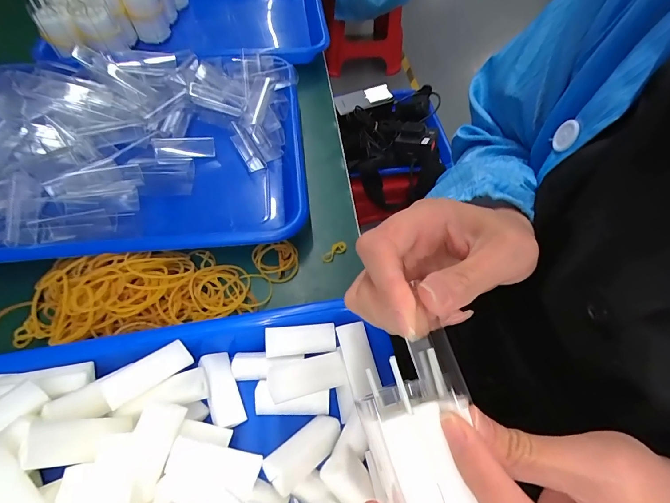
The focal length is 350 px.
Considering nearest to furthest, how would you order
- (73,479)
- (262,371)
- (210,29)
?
(73,479) → (262,371) → (210,29)

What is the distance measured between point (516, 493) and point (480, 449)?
15 mm

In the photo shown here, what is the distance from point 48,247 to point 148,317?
9.3 cm

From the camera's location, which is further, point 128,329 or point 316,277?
point 316,277

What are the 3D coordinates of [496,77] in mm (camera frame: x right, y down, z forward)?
(149, -160, 321)

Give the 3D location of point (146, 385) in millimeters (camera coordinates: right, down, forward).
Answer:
(-106, 75, 195)

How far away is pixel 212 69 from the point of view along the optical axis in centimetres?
35.5

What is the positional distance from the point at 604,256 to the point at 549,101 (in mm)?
139

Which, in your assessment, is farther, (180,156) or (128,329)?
(180,156)

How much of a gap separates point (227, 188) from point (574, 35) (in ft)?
0.94

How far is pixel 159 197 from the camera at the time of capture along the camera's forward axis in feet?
1.00

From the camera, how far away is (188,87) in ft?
1.11

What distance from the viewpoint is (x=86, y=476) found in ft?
0.54

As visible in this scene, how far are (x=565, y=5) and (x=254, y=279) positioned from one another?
11.89 inches

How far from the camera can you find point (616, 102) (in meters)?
0.20

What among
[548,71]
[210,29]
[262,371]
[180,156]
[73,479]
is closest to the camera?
[73,479]

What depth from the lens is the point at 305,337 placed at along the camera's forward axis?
22.8 centimetres

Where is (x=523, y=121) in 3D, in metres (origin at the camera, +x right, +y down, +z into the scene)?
(0.156, -0.108, 0.289)

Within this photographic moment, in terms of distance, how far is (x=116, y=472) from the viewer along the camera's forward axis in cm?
16.6

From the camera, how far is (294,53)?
15.66 inches

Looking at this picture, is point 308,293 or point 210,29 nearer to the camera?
point 308,293

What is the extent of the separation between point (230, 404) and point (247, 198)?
0.580 feet

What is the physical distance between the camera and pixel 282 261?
281mm
